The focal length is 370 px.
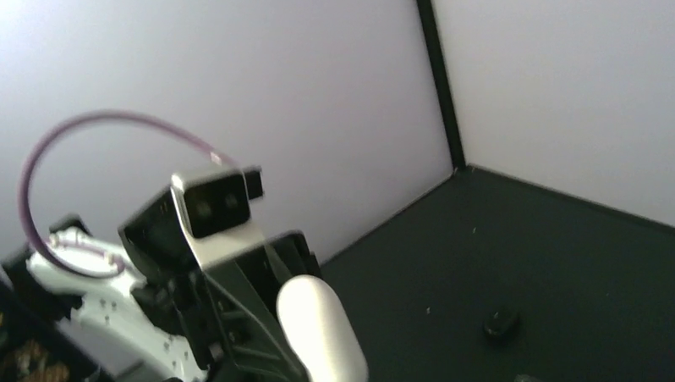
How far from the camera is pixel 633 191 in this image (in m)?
0.68

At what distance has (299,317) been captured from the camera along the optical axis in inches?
7.02

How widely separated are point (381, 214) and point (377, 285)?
0.931 ft

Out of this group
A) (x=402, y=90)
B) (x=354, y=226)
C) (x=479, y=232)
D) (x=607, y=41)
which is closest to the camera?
(x=607, y=41)

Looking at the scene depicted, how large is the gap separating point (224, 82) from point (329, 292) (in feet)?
2.03

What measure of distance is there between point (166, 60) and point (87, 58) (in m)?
0.12

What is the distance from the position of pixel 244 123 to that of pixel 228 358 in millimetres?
585

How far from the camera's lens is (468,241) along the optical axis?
0.77m

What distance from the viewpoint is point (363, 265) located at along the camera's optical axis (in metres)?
0.82

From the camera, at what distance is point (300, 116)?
804 mm

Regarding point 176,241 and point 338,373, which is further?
point 176,241

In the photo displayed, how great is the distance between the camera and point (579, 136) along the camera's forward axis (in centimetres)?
71.2

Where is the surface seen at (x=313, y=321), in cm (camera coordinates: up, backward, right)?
(-6.2, -17.5, -1.2)

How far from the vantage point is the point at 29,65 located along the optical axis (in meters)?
0.57

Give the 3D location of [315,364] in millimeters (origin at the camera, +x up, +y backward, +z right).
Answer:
(-81, -171, -11)

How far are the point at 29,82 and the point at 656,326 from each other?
100.1 cm

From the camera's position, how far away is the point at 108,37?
0.60 m

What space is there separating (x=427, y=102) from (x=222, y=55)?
1.728 feet

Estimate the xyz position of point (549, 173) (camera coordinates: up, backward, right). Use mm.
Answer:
(40, -823, 480)

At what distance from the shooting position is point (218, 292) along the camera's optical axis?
0.21m

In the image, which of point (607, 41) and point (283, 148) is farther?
point (283, 148)

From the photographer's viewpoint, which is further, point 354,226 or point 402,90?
point 354,226

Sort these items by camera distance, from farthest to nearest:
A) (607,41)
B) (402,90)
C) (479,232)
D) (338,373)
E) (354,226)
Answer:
(354,226) → (402,90) → (479,232) → (607,41) → (338,373)
